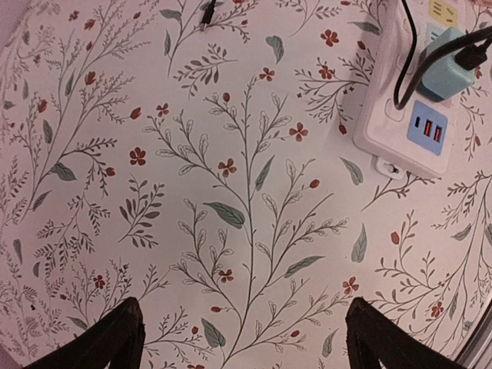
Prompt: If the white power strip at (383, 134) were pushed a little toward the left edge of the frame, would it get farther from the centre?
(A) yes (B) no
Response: (B)

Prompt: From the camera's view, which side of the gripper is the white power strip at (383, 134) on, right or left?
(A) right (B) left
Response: (A)

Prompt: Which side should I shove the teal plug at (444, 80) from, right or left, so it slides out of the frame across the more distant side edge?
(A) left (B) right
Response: (B)

